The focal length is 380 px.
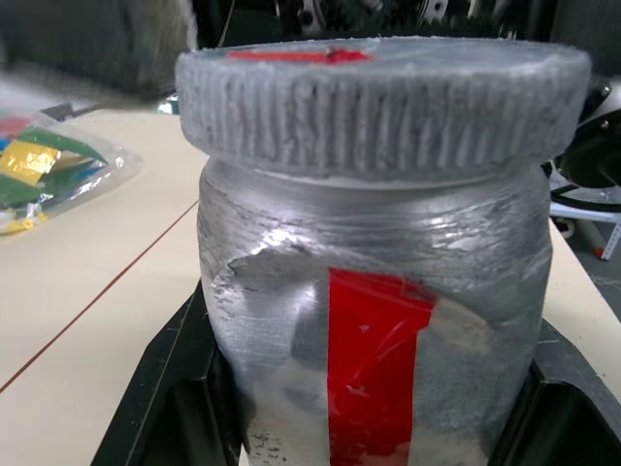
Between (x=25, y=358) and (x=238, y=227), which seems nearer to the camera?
(x=238, y=227)

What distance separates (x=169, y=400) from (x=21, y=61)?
0.06 m

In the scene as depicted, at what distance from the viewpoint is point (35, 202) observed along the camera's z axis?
0.33 metres

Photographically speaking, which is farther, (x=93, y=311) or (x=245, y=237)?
(x=93, y=311)

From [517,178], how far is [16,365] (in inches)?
10.90

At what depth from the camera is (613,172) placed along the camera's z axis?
9.48 inches

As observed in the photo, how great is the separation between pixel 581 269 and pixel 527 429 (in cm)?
30.4

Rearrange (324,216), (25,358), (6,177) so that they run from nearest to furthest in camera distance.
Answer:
1. (324,216)
2. (25,358)
3. (6,177)

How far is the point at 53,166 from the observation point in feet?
1.15

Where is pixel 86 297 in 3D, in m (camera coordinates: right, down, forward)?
(-0.162, 0.046, 0.274)

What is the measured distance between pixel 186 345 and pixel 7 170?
1.208 ft

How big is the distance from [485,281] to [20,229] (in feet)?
1.26

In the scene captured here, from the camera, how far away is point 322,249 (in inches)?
2.09

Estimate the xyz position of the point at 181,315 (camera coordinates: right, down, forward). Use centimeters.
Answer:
(-2.4, 1.5, 7.0)

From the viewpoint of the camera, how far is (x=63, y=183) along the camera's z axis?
0.35 metres

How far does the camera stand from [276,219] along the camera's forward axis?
0.177ft

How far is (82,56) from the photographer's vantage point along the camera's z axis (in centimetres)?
6.6

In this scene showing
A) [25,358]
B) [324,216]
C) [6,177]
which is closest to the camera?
[324,216]

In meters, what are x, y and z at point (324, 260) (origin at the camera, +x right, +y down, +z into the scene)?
(0.002, 0.004, 0.053)

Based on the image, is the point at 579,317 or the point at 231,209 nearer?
the point at 231,209

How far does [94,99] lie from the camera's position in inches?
2.74

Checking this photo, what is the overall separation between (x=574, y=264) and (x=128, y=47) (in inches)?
13.88

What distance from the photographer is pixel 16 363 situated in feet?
0.73
